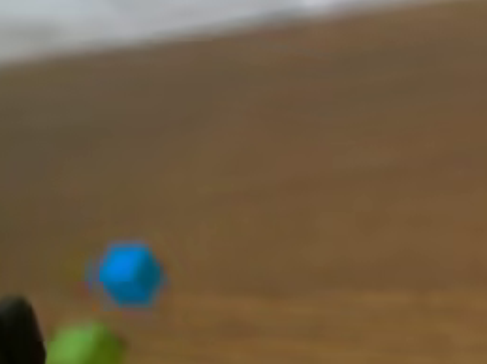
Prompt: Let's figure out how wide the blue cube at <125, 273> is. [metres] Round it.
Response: Best guess: 0.04 m.

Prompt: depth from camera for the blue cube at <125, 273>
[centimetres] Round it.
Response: 37 cm, roughly.

